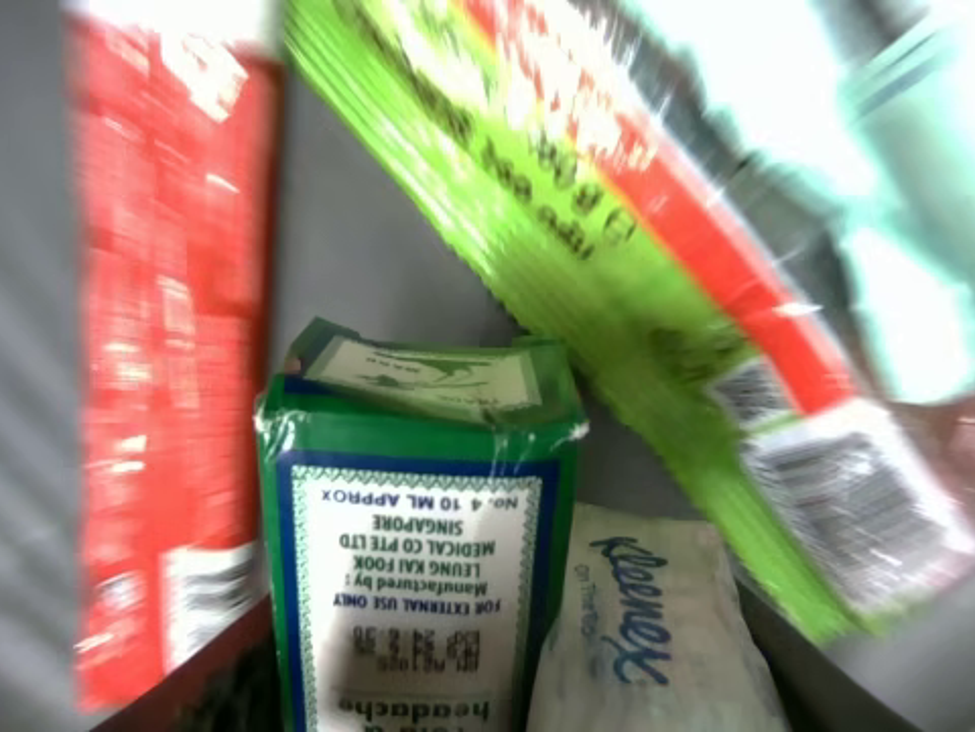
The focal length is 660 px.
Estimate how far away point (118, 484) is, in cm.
11.3
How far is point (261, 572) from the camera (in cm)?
12.2
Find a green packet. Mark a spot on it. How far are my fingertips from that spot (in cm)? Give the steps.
Where the fingertips would meet: at (507, 601), depth ≈ 9.5 cm
Green packet: at (419, 436), depth ≈ 5.6 cm
Ahead = object depth - fingertip depth = 5.6 - 9.5 = -3.9 cm
Right of the fingertips ≈ -0.7 cm
Down from the fingertips ≈ -2.8 cm
Straight-line distance = sqrt(ahead^2 + right^2 + down^2) = sqrt((-3.9)^2 + (-0.7)^2 + (-2.8)^2) = 4.9 cm
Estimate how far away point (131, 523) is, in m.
0.114
